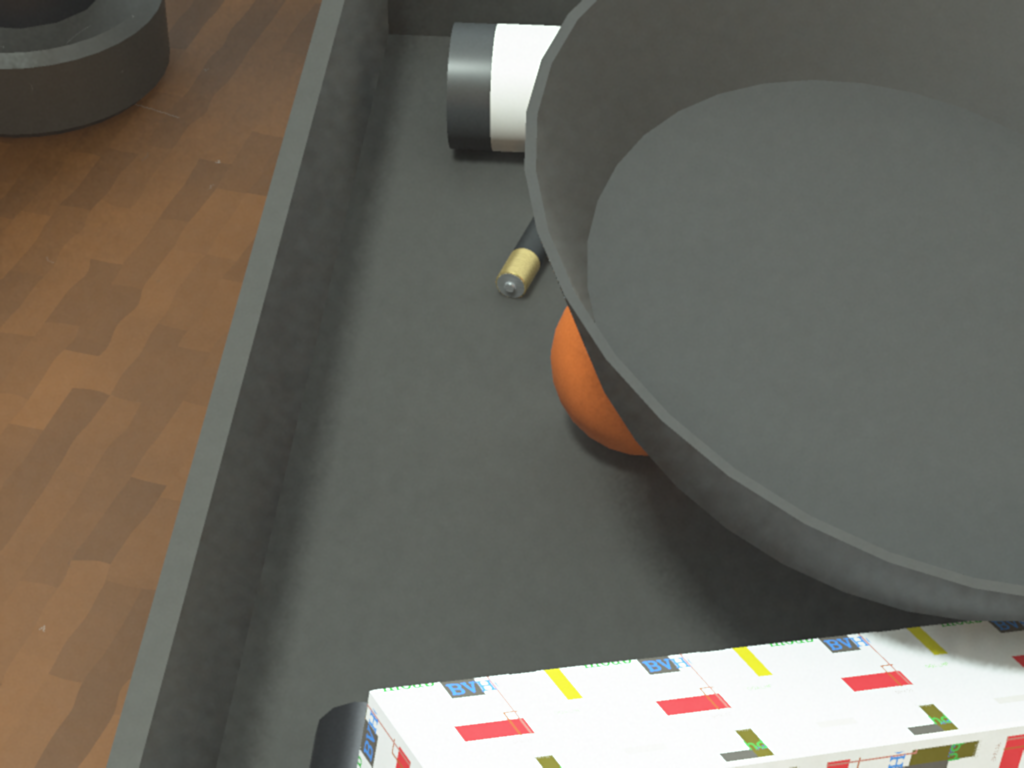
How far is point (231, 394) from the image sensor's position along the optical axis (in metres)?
0.655

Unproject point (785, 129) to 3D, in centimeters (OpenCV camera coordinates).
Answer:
(7.9, -7.4, 72.2)

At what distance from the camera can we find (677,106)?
2.348 feet

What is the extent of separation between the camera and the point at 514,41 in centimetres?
85.1

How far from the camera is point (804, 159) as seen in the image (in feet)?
2.349

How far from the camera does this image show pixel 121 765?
552 millimetres

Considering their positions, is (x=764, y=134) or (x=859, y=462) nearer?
(x=859, y=462)

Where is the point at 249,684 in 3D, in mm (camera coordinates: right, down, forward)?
(-71, 81, 672)

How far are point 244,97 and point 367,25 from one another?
0.202ft

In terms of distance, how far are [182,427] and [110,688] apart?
4.39 inches

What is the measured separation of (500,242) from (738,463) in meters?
0.216

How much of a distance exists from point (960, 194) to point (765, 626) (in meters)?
0.140

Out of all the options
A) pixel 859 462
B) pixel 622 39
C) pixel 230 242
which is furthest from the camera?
pixel 230 242

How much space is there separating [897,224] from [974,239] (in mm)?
23

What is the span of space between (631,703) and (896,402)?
0.464 feet

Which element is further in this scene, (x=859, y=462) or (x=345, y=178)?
(x=345, y=178)

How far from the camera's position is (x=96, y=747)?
2.159 ft

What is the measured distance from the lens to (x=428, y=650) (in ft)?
2.238

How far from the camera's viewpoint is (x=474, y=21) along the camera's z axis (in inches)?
36.74

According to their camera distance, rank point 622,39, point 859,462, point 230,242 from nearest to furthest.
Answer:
point 859,462
point 622,39
point 230,242

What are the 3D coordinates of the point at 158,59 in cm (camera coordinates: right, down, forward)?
(-12.9, -11.8, 90.8)

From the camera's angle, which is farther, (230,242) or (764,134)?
(230,242)

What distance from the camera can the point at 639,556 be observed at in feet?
2.335
